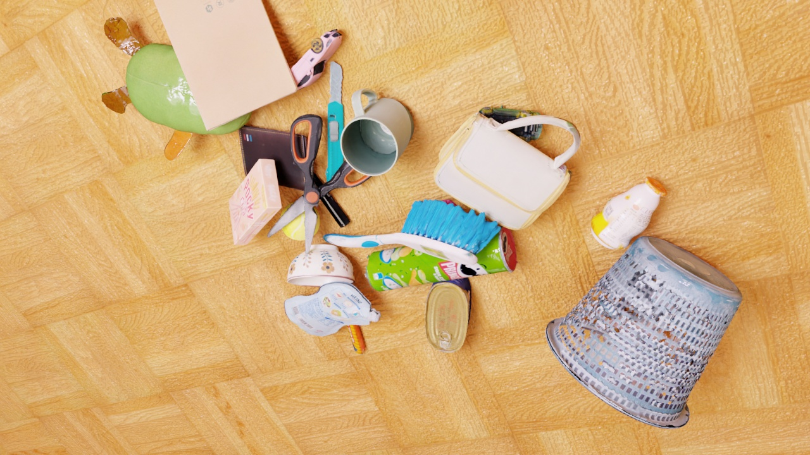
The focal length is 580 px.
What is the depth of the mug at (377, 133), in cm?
81.8
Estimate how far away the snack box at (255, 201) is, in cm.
93.6
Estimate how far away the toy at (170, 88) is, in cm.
88.3
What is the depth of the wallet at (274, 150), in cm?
92.8
